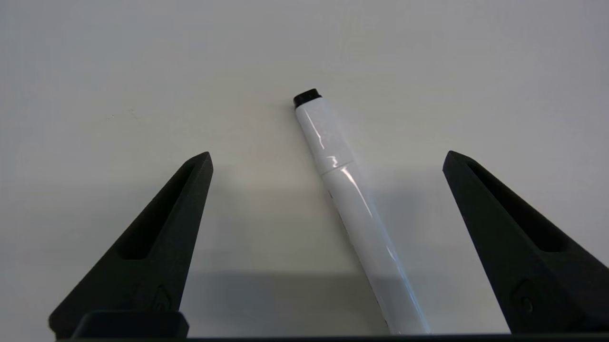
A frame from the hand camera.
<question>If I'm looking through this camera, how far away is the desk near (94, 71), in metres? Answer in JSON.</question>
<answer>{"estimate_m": 0.144}</answer>
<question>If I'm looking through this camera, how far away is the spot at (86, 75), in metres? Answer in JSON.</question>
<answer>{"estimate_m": 0.144}</answer>
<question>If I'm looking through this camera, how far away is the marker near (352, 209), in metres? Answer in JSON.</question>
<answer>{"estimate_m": 0.133}</answer>
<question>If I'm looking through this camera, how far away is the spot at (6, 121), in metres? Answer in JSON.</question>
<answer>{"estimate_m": 0.139}</answer>
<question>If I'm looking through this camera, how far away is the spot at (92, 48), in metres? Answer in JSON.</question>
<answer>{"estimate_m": 0.145}</answer>
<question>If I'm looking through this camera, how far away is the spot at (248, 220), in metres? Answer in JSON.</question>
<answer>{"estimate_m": 0.141}</answer>
